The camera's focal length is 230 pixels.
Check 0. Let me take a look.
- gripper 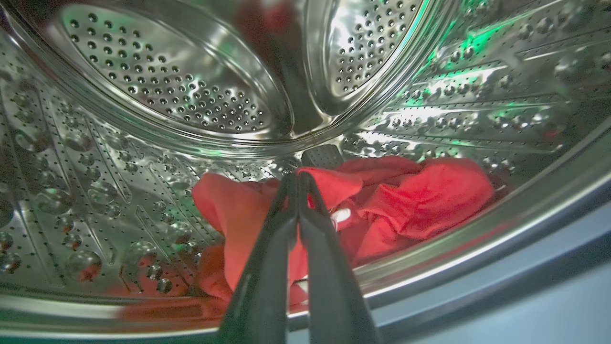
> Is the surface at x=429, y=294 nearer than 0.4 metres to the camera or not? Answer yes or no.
yes
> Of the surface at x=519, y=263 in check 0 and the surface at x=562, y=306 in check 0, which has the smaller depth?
the surface at x=562, y=306 in check 0
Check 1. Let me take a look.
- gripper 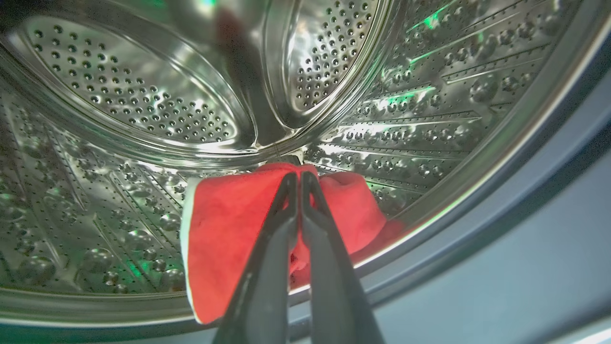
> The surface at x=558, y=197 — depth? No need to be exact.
about 0.13 metres
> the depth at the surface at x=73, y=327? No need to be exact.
about 0.12 metres
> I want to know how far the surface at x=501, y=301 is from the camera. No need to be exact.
about 0.14 metres
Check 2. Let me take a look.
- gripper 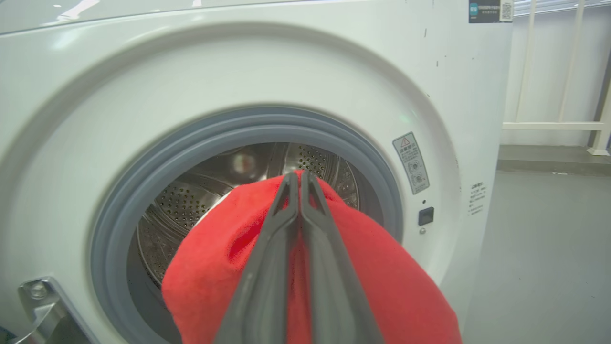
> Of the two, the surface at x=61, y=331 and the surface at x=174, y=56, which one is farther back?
the surface at x=61, y=331
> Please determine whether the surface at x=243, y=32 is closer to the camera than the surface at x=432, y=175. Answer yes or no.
yes
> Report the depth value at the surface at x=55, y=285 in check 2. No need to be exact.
about 0.20 metres
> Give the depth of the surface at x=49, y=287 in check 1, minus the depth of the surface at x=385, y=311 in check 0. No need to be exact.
-0.06 metres
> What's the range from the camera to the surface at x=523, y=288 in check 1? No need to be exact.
about 0.14 metres
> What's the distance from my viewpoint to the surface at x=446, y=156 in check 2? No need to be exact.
about 0.28 metres
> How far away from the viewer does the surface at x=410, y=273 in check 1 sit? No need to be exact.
about 0.19 metres
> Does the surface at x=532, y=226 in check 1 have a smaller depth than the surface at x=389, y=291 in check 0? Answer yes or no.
yes
